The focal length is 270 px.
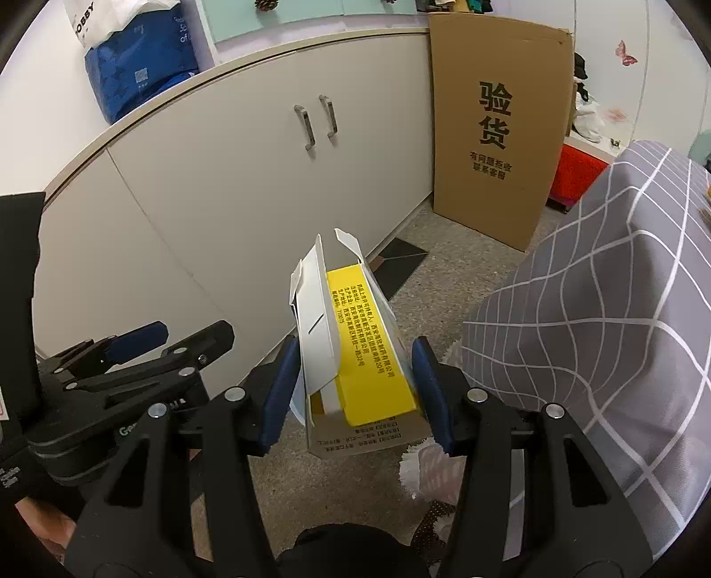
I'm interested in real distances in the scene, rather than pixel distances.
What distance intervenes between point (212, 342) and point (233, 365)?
61.9cm

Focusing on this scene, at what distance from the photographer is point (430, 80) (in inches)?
28.95

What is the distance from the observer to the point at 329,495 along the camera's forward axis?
0.54 m

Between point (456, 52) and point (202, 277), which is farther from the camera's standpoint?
point (456, 52)

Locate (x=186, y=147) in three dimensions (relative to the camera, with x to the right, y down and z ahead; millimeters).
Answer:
(-274, -203, 343)

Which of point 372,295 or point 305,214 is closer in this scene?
point 372,295

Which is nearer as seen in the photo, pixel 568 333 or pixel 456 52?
pixel 568 333

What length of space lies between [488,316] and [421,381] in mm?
241

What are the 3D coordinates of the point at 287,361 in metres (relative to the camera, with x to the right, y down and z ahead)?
(-0.026, 0.033, 0.098)

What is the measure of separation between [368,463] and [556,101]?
3.671 feet

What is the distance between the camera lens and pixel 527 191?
774 mm

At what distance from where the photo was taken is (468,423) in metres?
0.07

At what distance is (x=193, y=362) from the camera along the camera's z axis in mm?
104

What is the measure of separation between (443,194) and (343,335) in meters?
1.06

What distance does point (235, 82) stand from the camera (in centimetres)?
34.5

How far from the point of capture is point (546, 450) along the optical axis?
0.155ft

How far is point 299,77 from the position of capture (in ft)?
1.41
